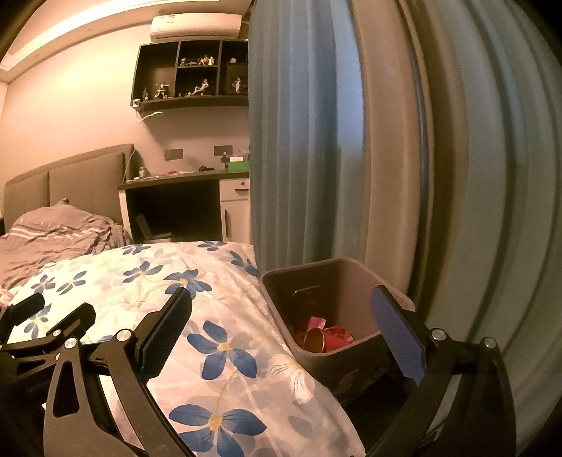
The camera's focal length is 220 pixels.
camera range to point (154, 214) ... 5.0 ft.
nearer item, point (172, 95) vs the red can at pixel (321, 343) ... The red can at pixel (321, 343).
point (220, 156) vs the brown plastic trash bin at pixel (351, 278) farther ... Point (220, 156).
farther one between point (274, 340) and point (259, 219) ... Point (259, 219).
point (319, 127) depth from viewpoint ... 2.2 ft.
distance from camera to point (180, 83) ... 4.3 ft.
3D distance between point (180, 83) and the brown plastic trash bin at pixel (351, 278) ... 6.0 ft.
